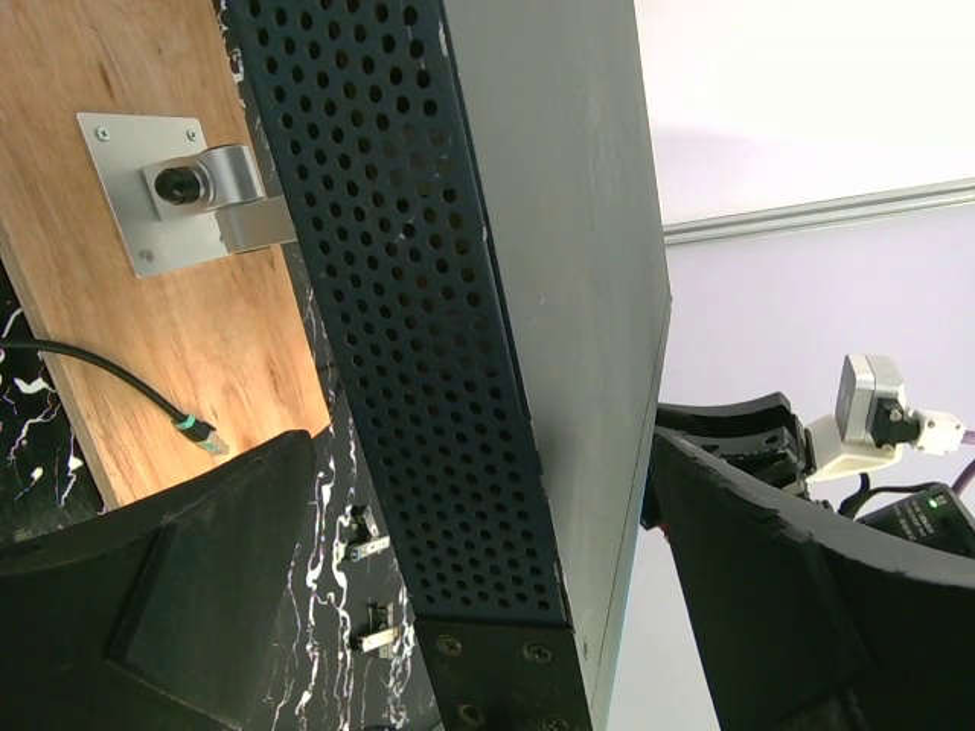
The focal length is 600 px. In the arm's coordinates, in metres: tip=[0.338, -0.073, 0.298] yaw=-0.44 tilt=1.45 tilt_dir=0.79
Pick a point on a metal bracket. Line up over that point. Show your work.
Metal bracket: pixel (191, 204)
Where the gripper would land: left of the picture
Gap right in the picture ≈ 0.098 m
Gap up in the picture ≈ 0.195 m
Picture right, in the arm's axes = (cos(yaw), sin(yaw)) = (cos(-0.44), sin(-0.44)) = (0.905, -0.426)
Picture up, in the arm's axes = (-sin(yaw), cos(yaw)) = (0.426, 0.905)
Move = gap right × picture right + gap up × picture up = 0.098 × (0.905, -0.426) + 0.195 × (0.426, 0.905) = (0.172, 0.135) m
Target = tip + move = (0.338, -0.073) + (0.172, 0.135) = (0.510, 0.062) m
Length of the move = √(0.172² + 0.135²) = 0.219 m
Lined up already (within 0.02 m)? 0.219 ≥ 0.02, so no
